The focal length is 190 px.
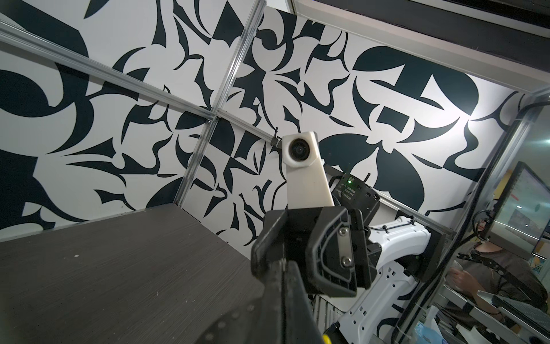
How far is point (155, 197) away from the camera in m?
0.799

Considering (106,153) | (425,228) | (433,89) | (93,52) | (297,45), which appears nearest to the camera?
(425,228)

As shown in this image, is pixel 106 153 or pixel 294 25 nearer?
pixel 106 153

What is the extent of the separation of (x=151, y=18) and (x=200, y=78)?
24.1 cm

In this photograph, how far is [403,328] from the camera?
65.9cm

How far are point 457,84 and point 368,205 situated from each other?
0.698 meters

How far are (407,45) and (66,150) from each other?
1070mm

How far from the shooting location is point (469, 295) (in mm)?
609

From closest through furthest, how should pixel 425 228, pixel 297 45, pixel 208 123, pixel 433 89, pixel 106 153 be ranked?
pixel 425 228 → pixel 106 153 → pixel 433 89 → pixel 297 45 → pixel 208 123

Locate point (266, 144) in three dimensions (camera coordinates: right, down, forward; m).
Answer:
(-0.065, -0.080, 0.831)

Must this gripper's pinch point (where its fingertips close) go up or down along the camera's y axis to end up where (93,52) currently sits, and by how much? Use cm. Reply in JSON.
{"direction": "up", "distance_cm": 29.4}

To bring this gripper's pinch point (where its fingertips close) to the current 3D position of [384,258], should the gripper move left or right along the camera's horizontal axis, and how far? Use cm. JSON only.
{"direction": "right", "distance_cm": 17.4}

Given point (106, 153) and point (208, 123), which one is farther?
point (208, 123)

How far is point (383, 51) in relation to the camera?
72.0 centimetres

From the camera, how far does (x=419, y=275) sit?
0.407 metres

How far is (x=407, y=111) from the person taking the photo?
0.696 meters

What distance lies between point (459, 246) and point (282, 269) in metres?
0.797

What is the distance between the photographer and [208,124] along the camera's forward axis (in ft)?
2.913

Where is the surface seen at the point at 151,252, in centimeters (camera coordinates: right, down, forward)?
(-39.5, 24.8, 58.2)

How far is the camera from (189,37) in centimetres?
63.8

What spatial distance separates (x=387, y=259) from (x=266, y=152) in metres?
0.593

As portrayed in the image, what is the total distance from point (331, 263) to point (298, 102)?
0.722m

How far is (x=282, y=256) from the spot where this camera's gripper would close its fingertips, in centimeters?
7.3

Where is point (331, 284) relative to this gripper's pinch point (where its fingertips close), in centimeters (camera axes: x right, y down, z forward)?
(3.5, 2.6, 3.7)

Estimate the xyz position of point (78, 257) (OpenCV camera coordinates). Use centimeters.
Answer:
(-49.7, 21.2, 46.7)

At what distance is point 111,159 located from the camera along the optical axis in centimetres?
58.7

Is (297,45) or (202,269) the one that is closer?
(202,269)
